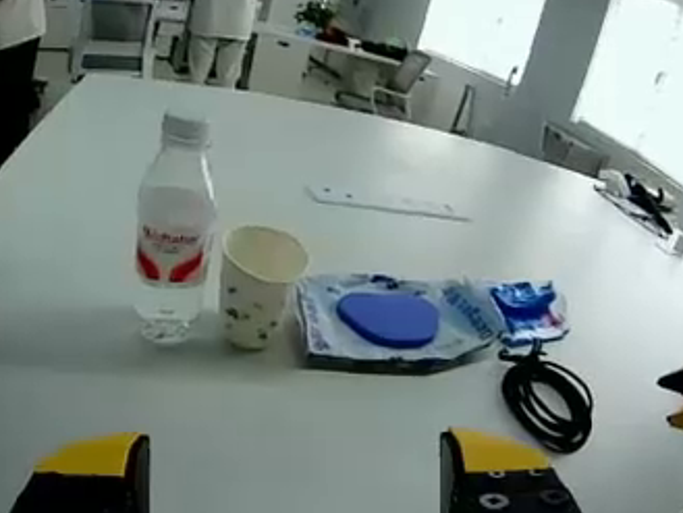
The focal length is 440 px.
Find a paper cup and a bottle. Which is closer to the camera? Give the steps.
Paper cup: at (266, 260), depth ≈ 35.0 cm
Bottle: at (179, 212), depth ≈ 26.7 cm
Depths: 26.7 < 35.0
Closer to the camera: bottle
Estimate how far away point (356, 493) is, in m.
0.254
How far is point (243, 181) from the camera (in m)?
0.612
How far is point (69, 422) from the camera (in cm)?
24.5
